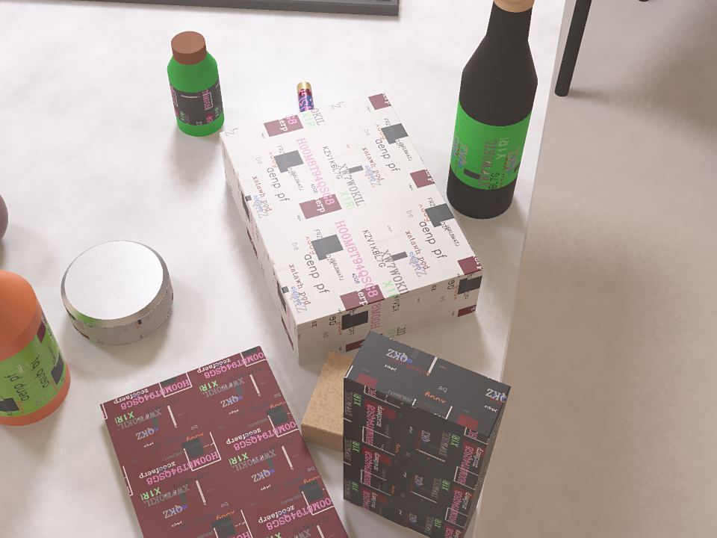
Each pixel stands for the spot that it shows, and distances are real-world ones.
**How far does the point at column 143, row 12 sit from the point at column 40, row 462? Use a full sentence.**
As the crow flies, the point at column 40, row 462 to the point at column 143, row 12 is 0.515 m.

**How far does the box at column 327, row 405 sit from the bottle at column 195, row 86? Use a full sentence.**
As the crow flies, the bottle at column 195, row 86 to the box at column 327, row 405 is 0.326 m.

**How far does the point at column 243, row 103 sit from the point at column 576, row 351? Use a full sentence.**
As the crow flies, the point at column 576, row 351 to the point at column 243, row 103 is 0.863 m.

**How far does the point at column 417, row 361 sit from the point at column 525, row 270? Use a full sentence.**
As the crow flies, the point at column 525, row 270 to the point at column 417, row 361 is 1.159 m.

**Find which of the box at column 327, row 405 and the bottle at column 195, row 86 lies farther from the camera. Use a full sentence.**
Comparing the bottle at column 195, row 86 and the box at column 327, row 405, the more distant object is the bottle.

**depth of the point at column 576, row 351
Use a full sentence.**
Seen from the camera, the point at column 576, row 351 lies at a depth of 1.586 m.

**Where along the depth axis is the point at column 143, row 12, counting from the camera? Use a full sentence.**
The camera depth at the point at column 143, row 12 is 1.009 m.

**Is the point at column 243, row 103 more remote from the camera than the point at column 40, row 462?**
yep

